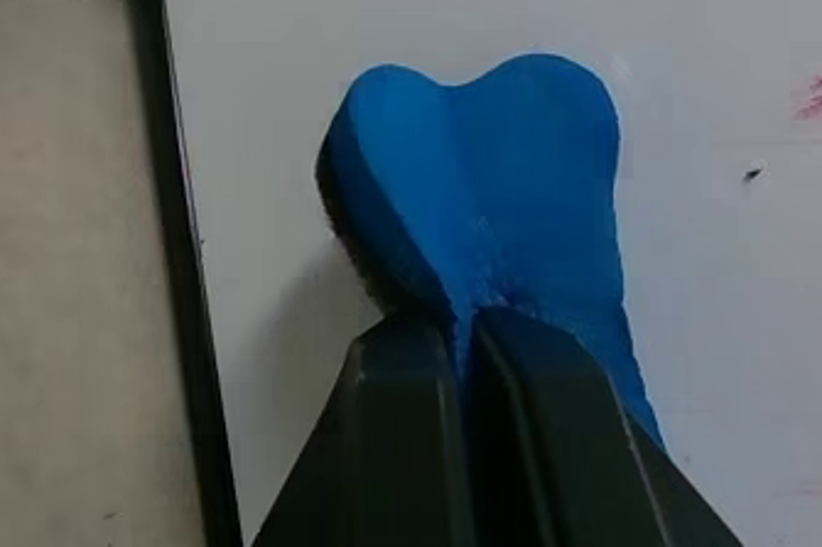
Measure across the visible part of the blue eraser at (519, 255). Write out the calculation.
True size ~ 2.7 cm
Opposite edges: (374, 276), (617, 242)
Apparent size = sqrt((617 - 374)**2 + (276 - 242)**2) = 245 px
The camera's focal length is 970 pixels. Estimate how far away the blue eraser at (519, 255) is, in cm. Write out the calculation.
Depth = focal length * true size / apparent size = 970 * 2.7 / 245 = 10.7 cm
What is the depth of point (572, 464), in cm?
6.8
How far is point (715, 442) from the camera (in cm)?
10.6
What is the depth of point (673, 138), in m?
0.117
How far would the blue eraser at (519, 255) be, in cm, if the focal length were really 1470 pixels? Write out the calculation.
Depth = focal length * true size / apparent size = 1470 * 2.7 / 245 = 16.2 cm
